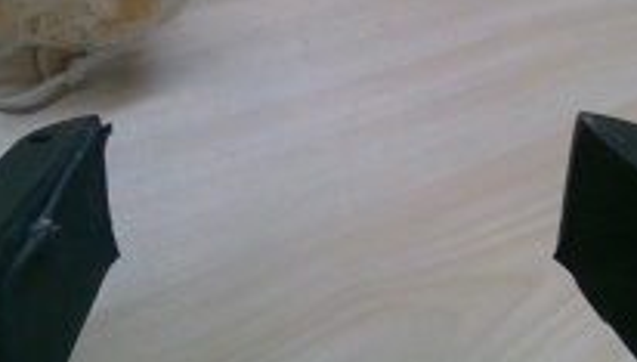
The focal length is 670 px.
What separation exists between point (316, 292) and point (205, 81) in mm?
66

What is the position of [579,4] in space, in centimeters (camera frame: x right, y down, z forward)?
(9.6, -6.6, 25.0)

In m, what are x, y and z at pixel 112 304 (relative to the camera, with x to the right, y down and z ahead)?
(-0.051, 0.030, 0.165)

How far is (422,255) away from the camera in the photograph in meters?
0.199

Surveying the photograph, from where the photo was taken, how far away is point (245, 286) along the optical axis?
0.584 feet

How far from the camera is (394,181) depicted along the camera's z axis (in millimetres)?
202

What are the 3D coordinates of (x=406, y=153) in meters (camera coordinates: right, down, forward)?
(0.026, -0.009, 0.206)

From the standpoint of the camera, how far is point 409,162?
205 mm

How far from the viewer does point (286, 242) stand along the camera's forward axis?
185 mm

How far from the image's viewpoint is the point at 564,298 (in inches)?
8.38

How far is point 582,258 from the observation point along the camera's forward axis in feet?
0.326

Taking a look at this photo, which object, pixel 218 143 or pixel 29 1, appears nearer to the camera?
pixel 29 1

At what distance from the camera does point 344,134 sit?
0.655 ft

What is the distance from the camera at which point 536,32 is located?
0.239 meters

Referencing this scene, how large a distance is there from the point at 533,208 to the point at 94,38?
14.2 centimetres

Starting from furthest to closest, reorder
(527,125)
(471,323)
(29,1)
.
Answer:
(527,125) > (471,323) > (29,1)

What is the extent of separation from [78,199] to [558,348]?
6.48 inches

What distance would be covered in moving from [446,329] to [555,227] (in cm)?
5.2

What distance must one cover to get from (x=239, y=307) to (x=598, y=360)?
0.111 metres

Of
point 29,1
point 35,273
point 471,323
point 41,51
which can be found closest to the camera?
point 35,273

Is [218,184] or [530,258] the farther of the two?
[530,258]

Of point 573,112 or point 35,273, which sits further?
point 573,112
